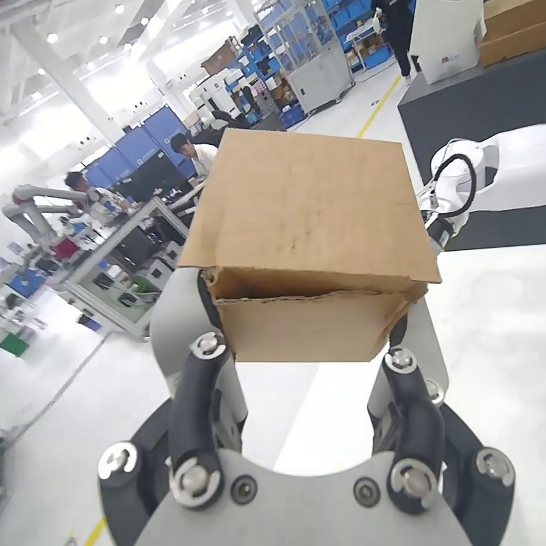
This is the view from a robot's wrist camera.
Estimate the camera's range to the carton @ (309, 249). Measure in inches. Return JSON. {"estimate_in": 3.7}
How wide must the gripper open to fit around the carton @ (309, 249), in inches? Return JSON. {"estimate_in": 3.3}
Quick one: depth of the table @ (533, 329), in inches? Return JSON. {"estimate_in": 20.9}
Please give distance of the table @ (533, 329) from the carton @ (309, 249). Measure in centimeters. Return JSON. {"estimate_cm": 61.8}
